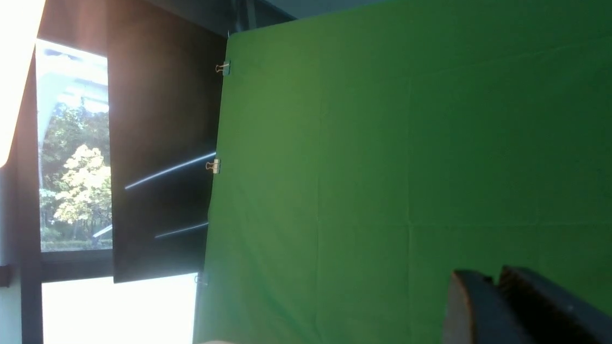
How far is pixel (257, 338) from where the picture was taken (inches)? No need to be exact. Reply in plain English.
Along the camera's viewing axis, pixel (257, 338) is 35 inches out.
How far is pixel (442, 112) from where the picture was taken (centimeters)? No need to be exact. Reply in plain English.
From the lens, pixel (442, 112) is about 71 centimeters away.
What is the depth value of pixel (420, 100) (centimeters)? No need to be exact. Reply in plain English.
The estimated depth of pixel (420, 100) from the camera is 74 centimeters.
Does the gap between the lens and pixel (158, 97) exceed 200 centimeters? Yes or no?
no
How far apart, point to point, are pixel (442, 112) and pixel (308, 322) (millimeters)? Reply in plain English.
The distance of pixel (442, 112) from pixel (308, 322) is about 403 millimeters.
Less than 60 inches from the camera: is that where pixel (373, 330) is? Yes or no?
yes
